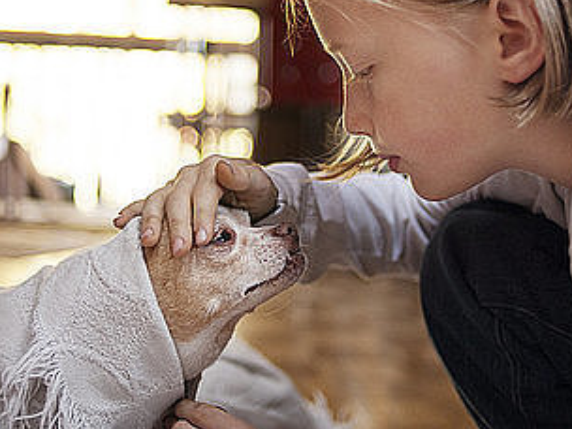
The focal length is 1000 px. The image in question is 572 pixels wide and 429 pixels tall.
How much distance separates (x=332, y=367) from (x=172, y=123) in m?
0.73

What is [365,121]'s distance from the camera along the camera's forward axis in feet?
2.07

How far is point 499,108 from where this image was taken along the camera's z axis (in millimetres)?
595

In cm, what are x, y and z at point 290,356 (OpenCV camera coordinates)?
(1, 23, 161)

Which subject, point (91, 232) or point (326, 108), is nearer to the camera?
point (91, 232)

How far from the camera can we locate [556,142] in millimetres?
622

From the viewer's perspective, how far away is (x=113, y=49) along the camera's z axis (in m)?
1.11

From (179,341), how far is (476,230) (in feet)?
0.92

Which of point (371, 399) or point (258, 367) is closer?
point (258, 367)

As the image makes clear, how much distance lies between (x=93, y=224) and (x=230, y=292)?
0.22 m

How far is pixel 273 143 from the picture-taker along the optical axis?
3.99 ft

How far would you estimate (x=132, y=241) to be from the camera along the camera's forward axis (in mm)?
714

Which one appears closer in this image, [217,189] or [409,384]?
[217,189]

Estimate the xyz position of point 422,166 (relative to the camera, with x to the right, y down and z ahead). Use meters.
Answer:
(0.08, -0.03, 0.62)

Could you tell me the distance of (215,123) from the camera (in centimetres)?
110

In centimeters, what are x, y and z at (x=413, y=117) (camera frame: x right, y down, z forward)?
(8, -6, 60)

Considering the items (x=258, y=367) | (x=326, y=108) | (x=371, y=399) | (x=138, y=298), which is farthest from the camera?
(x=326, y=108)

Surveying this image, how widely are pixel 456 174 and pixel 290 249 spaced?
6.4 inches

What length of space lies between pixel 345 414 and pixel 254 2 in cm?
92

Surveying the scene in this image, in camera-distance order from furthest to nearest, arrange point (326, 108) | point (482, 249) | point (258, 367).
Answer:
point (326, 108) > point (258, 367) > point (482, 249)

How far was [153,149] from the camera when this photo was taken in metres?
0.97

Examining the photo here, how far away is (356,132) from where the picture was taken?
66 centimetres

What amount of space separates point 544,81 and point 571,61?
0.02 meters
